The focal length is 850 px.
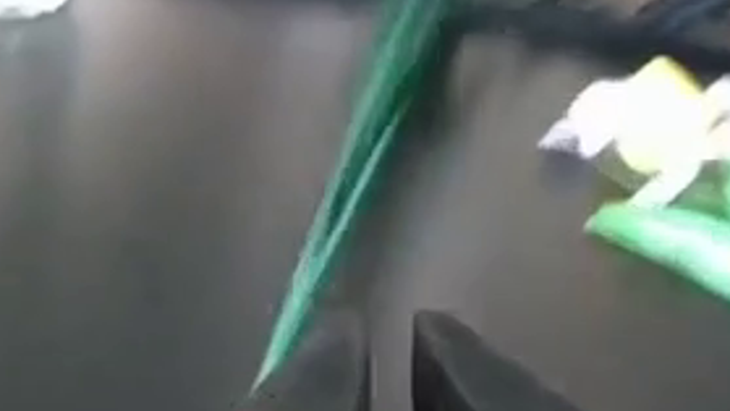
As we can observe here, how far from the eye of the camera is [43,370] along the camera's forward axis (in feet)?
0.869

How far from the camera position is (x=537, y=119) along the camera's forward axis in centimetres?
43.7

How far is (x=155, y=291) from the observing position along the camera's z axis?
0.300 metres

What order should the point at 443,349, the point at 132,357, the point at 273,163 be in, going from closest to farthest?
1. the point at 443,349
2. the point at 132,357
3. the point at 273,163

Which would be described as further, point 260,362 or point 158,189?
point 158,189

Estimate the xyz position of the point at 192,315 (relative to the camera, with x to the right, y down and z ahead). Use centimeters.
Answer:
(-6.1, 3.8, 29.4)

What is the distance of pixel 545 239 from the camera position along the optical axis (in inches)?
14.16

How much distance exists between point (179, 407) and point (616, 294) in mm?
177

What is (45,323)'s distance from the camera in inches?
11.02

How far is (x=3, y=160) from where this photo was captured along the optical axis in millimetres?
346

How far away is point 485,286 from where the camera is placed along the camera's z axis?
329 mm

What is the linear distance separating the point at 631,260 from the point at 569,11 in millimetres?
215

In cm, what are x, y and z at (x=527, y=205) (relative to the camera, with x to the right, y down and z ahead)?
(7.1, 0.0, 37.7)

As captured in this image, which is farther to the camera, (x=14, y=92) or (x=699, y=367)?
(x=14, y=92)

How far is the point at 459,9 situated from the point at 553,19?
58 millimetres

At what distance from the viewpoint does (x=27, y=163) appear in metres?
0.347

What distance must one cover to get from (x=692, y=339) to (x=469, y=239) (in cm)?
9.2
